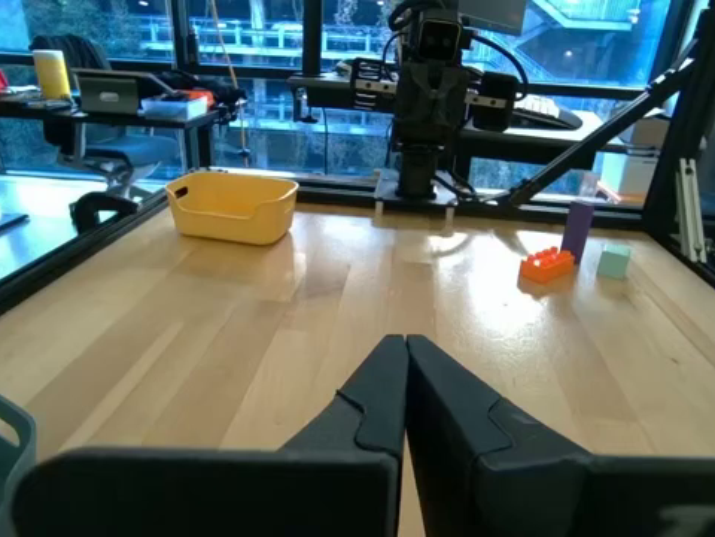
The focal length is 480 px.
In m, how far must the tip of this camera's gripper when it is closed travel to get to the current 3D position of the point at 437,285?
0.432

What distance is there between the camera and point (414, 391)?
85mm

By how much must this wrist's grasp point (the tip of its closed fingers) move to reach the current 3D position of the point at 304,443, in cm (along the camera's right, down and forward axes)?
(-1.7, 0.2, -4.9)

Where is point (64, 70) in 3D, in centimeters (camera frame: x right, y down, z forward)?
(-133.4, -90.0, 219.0)

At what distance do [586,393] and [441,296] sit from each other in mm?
175

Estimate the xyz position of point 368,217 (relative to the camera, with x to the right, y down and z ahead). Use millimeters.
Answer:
(17, -77, 727)

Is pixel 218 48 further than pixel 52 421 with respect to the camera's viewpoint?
Yes

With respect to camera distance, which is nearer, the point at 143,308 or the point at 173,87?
the point at 143,308

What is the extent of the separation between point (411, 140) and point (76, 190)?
11.945ft

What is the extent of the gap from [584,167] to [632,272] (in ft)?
0.659

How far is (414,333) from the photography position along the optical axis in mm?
447

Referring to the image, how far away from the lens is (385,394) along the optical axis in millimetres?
74

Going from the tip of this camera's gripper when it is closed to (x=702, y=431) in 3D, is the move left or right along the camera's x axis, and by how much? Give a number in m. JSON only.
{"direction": "right", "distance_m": 0.245}

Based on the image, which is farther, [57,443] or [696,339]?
[696,339]

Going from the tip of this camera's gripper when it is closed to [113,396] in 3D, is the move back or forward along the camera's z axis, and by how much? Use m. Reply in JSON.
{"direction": "forward", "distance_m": 0.243}

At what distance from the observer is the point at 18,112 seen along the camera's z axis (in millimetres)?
2041

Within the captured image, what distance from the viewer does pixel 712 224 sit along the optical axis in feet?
2.326

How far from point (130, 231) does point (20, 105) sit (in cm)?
192.2

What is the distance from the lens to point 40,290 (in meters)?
0.474

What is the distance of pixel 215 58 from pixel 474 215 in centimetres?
329.9

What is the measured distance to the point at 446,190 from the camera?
2.537 feet

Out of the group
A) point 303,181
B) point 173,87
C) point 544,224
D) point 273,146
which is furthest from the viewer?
point 273,146

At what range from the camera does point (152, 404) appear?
0.347 meters

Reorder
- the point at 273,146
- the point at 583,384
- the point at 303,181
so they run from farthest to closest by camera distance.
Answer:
the point at 273,146
the point at 303,181
the point at 583,384

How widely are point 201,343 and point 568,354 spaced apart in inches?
12.76

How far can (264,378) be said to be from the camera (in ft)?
1.240

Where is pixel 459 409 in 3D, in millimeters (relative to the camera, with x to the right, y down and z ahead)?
(15, 20, 69)
